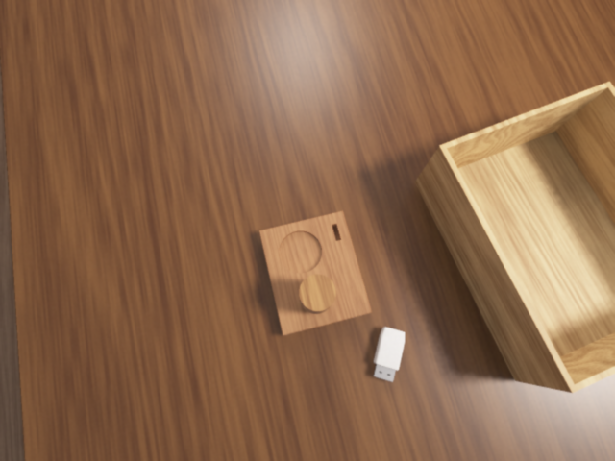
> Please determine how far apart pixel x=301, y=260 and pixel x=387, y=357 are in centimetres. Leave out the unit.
10
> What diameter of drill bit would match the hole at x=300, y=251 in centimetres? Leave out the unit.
3
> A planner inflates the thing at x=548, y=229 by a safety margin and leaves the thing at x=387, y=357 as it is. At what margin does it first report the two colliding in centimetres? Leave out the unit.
6
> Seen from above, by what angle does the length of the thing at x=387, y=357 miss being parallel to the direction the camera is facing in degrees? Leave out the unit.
16
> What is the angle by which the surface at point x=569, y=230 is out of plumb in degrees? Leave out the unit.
90
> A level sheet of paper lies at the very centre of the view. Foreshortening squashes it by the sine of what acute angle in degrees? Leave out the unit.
75
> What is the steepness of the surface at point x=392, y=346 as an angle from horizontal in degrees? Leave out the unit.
0
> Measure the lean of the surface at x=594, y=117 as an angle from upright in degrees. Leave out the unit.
0
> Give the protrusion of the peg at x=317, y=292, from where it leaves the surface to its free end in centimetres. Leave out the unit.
4
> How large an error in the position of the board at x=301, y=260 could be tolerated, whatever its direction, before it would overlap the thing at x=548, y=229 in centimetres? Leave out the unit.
7
